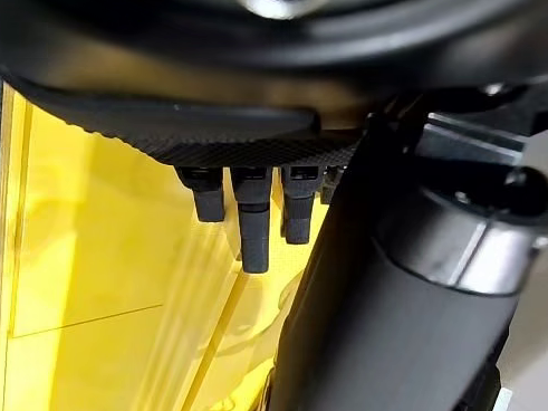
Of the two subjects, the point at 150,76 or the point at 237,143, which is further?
the point at 237,143

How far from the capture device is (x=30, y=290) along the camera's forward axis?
1.780ft

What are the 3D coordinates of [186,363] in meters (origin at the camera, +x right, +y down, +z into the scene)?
(-0.059, 0.107, 0.221)

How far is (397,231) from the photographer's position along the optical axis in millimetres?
60

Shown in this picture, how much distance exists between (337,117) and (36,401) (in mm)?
865

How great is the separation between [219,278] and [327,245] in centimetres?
13.9

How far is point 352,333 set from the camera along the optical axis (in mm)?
65

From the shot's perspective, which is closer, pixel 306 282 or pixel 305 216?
pixel 306 282

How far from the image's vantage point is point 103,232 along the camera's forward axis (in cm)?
57.8

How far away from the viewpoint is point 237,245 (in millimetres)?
189

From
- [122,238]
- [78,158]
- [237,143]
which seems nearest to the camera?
[237,143]

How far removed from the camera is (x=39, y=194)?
0.490 meters

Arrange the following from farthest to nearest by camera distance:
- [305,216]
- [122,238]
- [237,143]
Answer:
[122,238] → [305,216] → [237,143]

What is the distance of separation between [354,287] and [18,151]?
530 mm

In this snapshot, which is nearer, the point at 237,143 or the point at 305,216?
the point at 237,143

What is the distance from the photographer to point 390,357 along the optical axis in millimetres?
64

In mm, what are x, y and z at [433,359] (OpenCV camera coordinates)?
(31, 30, 63)

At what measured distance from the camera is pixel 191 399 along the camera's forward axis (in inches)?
9.24

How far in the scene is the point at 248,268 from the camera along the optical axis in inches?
7.31

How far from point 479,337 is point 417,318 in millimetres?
13

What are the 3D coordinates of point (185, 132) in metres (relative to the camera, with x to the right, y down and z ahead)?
(-0.016, -0.013, 0.063)
